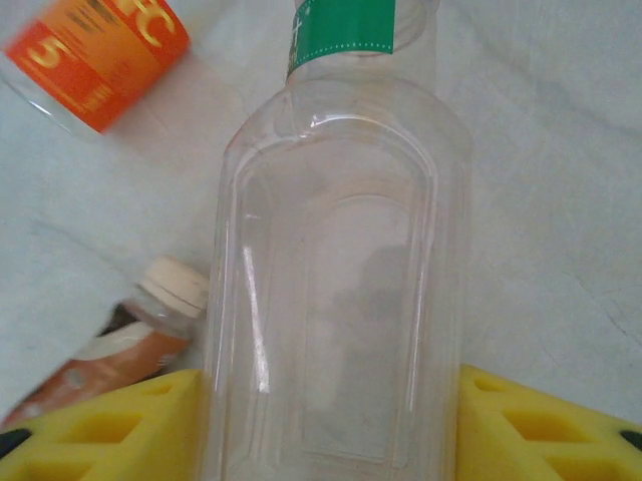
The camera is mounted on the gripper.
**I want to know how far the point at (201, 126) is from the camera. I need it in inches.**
9.0

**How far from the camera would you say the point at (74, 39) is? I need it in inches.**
7.5

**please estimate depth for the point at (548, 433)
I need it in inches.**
2.8

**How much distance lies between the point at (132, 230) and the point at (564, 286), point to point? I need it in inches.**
8.6

